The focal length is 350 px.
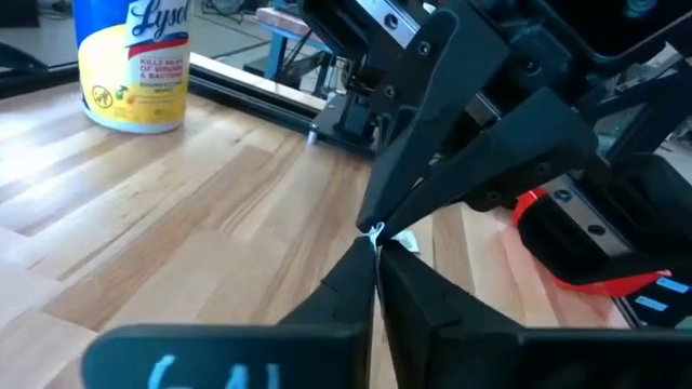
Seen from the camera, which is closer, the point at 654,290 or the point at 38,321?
the point at 38,321

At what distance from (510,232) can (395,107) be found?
386mm

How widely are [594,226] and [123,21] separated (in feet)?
1.344

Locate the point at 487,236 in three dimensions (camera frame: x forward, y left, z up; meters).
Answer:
(0.446, -0.176, -0.049)

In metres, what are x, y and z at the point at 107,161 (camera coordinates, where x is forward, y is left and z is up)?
(0.344, 0.239, 0.036)

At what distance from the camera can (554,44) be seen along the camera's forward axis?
128mm

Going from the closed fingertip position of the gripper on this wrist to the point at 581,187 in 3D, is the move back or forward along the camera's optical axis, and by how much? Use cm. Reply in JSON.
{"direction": "forward", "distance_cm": 3.3}

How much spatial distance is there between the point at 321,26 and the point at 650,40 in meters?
0.127

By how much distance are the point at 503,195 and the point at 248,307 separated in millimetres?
195

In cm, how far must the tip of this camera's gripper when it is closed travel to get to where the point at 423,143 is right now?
3.9

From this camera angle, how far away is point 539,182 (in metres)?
0.131

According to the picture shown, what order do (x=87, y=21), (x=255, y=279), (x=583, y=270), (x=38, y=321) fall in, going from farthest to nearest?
(x=87, y=21), (x=255, y=279), (x=38, y=321), (x=583, y=270)

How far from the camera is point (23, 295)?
0.702 feet

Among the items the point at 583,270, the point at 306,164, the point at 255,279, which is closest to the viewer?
the point at 583,270

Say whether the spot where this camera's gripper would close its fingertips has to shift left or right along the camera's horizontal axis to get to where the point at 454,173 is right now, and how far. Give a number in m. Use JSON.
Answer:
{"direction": "right", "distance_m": 0.023}

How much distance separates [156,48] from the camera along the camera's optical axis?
13.97 inches

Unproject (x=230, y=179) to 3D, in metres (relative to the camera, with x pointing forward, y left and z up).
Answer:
(0.381, 0.128, 0.019)

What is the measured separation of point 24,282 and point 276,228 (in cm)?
18.1

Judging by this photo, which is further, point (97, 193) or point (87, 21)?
point (87, 21)

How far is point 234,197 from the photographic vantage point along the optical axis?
1.173 ft

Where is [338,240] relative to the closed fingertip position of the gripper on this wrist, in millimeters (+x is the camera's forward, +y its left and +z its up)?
(242, 20, -24)

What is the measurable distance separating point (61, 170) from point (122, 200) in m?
0.068

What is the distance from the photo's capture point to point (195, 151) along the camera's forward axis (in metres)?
0.405

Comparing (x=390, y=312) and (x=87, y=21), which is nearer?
(x=390, y=312)

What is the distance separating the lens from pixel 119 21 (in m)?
0.330

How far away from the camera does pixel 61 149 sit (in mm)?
336

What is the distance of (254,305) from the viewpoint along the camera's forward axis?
25.9 cm
